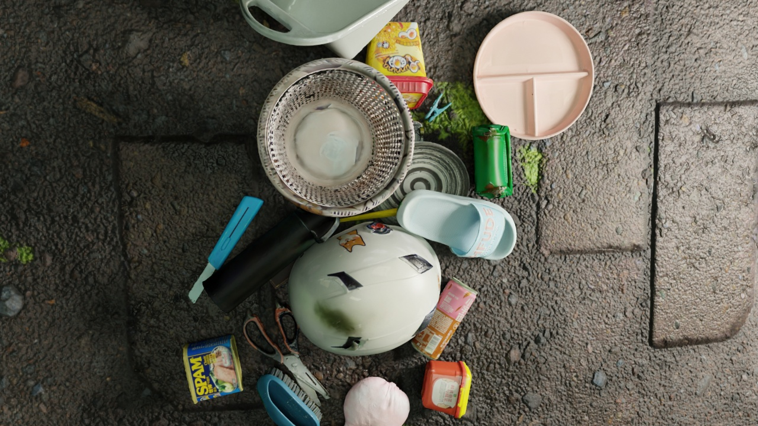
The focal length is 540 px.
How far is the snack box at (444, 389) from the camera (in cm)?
100.0
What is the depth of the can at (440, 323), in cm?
99.6
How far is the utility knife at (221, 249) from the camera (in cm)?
94.4
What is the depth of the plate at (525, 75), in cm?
99.3
